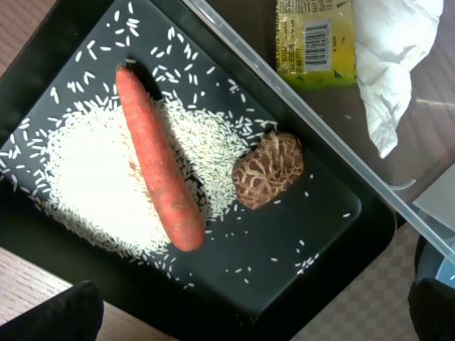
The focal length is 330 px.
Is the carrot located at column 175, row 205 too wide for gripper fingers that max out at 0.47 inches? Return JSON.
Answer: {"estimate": true}
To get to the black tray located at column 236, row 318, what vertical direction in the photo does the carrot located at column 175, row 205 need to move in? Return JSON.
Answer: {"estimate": "down"}
